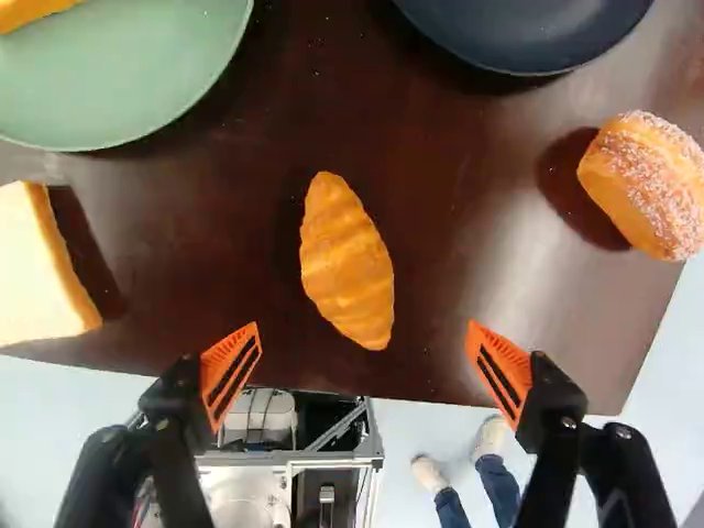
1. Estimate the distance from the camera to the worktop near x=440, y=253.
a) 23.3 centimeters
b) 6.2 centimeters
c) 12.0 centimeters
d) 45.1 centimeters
a
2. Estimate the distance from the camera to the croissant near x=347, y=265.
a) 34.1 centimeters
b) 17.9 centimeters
b
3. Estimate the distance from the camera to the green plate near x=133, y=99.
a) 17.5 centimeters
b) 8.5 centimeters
a
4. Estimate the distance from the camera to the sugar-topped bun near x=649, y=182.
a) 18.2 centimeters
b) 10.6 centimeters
a
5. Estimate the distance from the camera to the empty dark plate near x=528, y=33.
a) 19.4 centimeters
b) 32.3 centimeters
a
